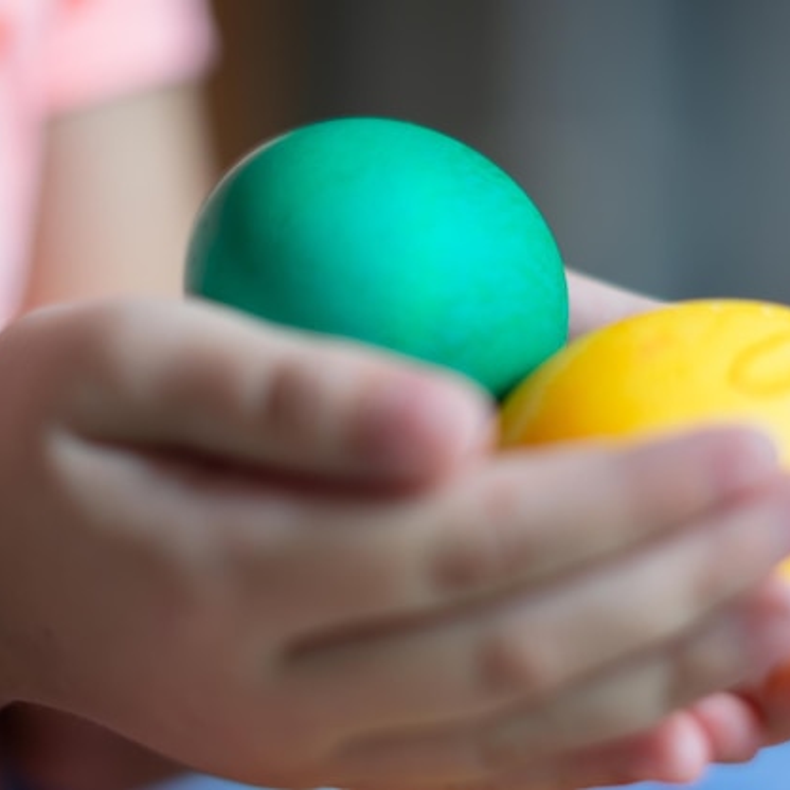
From the viewpoint of this photo, the yellow egg located at <753, 391> is 11.4 in away.
